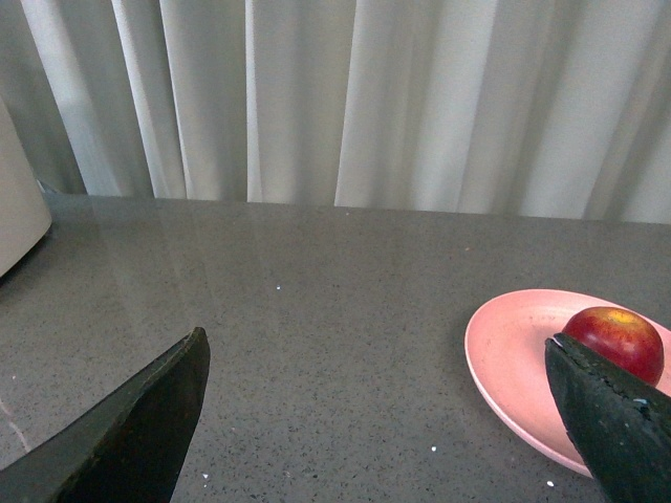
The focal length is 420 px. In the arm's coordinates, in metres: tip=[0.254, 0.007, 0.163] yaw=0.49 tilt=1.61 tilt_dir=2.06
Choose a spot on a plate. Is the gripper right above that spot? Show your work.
Plate: pixel (509, 329)
Spot straight below the gripper: below the image
Gap right in the image ≈ 0.188 m
Gap up in the image ≈ 0.285 m
Image right, in the arm's axes = (cos(yaw), sin(yaw)) = (cos(0.49), sin(0.49)) = (0.882, 0.471)
Image up, in the arm's axes = (-sin(yaw), cos(yaw)) = (-0.471, 0.882)
Move = gap right * image right + gap up * image up = 0.188 * (0.882, 0.471) + 0.285 * (-0.471, 0.882) = (0.032, 0.340) m
Goal = tip + move = (0.254, 0.007) + (0.032, 0.340) = (0.286, 0.347) m
Distance to move = sqrt(0.032^2 + 0.340^2) = 0.342 m
Lined up (within 0.02 m)? 0.342 >= 0.02, so no
